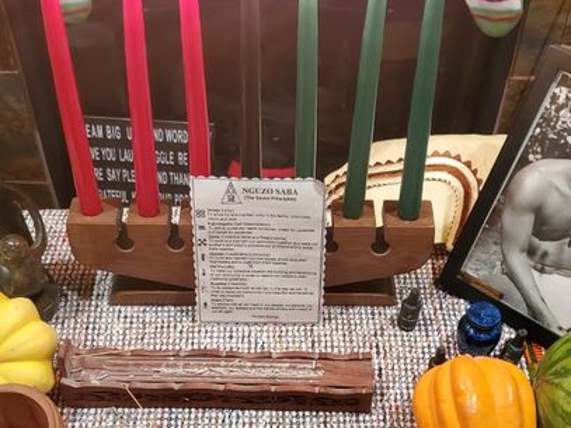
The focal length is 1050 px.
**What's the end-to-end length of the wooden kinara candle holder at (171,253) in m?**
0.344

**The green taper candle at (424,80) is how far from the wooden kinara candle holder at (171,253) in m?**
0.297

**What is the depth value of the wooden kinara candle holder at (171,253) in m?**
1.015

